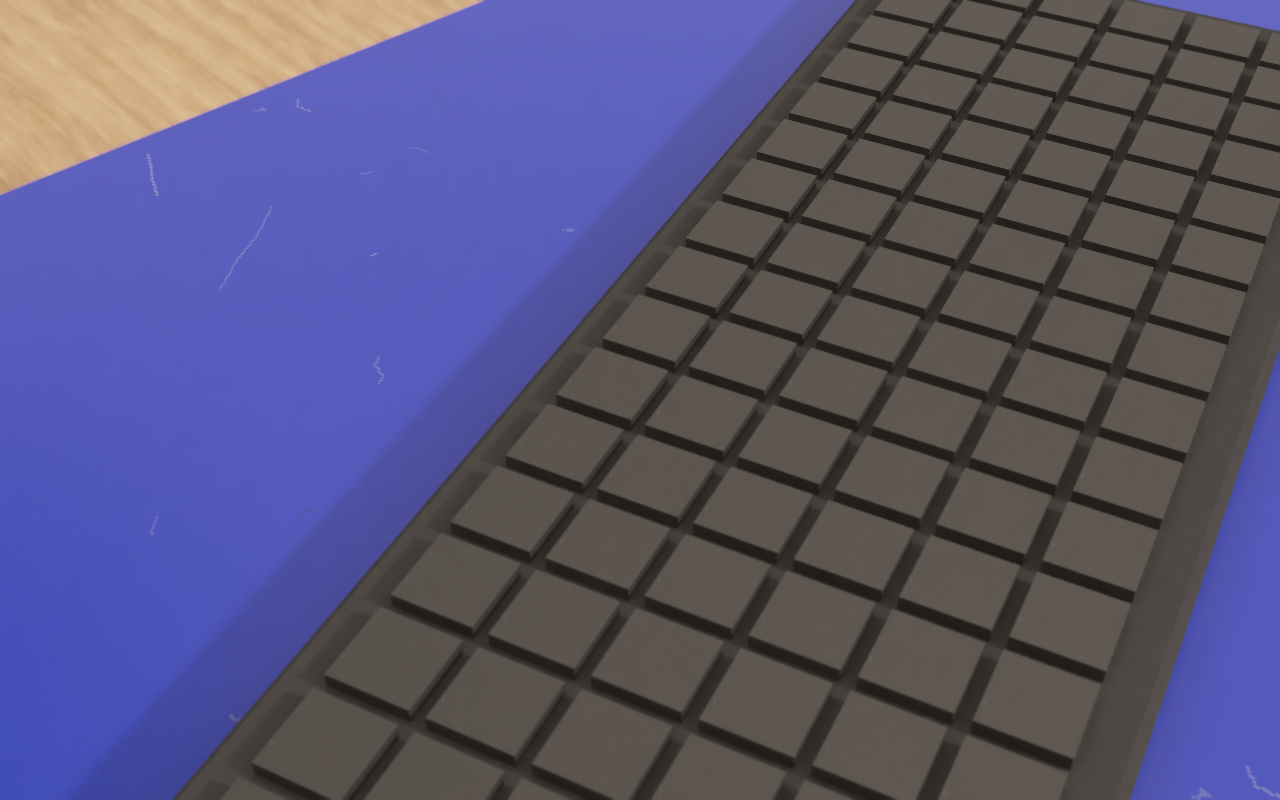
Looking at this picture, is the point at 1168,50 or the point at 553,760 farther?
the point at 1168,50

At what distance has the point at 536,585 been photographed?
273 millimetres

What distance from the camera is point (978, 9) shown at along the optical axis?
42.5cm

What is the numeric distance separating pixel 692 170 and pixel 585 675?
17.0cm

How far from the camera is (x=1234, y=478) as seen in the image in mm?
300

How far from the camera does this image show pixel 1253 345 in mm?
326

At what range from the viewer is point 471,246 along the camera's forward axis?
1.229 ft

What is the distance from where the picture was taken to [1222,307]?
33.0 cm

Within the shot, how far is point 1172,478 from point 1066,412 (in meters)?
0.02

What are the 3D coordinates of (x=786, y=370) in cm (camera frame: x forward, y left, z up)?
(32.0, -2.9, 0.6)

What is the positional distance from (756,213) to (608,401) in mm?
70

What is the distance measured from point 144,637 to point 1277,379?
0.759ft

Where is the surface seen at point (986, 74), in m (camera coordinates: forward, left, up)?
(0.406, -0.086, 0.081)

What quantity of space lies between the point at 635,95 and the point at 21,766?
23.4 cm

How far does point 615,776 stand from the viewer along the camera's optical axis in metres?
0.24

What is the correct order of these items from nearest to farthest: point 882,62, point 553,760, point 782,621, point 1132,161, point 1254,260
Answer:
point 553,760 → point 782,621 → point 1254,260 → point 1132,161 → point 882,62

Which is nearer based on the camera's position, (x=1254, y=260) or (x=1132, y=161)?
(x=1254, y=260)

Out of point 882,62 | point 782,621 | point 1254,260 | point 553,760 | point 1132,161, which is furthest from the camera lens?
point 882,62

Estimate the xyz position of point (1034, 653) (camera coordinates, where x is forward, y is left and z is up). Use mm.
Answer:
(265, -64, -41)

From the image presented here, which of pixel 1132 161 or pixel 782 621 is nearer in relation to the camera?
pixel 782 621

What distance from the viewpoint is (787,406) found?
31.1 cm

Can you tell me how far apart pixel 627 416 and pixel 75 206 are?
0.16m

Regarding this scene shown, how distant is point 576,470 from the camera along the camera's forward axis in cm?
29.4
